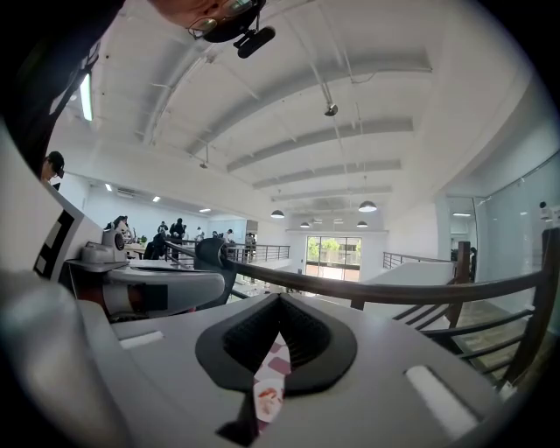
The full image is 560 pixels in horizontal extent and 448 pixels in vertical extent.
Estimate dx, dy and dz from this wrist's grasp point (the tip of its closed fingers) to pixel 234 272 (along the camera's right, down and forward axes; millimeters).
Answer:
(-241, 194, 573)

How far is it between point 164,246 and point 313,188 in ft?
17.128

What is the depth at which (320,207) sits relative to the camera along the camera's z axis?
5.845 meters

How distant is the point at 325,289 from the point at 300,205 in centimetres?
573.1

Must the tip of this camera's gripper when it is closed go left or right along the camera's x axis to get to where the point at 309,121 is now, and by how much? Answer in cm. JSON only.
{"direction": "right", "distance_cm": 62.9}

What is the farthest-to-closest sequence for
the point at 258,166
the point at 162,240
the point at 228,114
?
the point at 258,166
the point at 228,114
the point at 162,240

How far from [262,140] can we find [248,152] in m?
0.718

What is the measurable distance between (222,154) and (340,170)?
12.285 feet

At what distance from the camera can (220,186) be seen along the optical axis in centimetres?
440.6

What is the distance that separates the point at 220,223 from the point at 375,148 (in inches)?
236.31

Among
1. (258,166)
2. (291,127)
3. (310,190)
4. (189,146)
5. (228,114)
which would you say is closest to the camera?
(228,114)

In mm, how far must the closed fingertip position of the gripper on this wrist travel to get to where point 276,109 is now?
3113

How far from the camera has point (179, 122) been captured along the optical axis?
2075 mm

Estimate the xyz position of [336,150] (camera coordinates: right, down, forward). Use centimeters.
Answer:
(153.6, -209.5, 318.1)

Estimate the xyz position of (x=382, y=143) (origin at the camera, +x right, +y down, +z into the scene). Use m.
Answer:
(2.546, -2.096, 2.473)

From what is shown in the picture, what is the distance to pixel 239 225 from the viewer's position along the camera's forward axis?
5448 millimetres

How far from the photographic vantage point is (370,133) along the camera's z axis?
85.73 inches

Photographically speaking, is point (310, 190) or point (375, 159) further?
point (310, 190)

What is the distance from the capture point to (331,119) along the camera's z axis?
2242mm

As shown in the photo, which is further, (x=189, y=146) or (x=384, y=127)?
(x=189, y=146)

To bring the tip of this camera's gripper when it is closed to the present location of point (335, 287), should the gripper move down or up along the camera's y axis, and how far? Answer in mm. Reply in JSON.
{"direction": "down", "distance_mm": 219}

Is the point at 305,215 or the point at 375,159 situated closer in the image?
the point at 375,159

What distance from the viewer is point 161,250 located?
1.742m

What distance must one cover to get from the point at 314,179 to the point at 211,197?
369.3 centimetres

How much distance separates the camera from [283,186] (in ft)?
17.570

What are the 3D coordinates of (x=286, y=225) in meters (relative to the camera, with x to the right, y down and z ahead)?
(0.287, -0.085, 6.190)

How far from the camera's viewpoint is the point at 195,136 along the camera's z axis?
253.1 cm
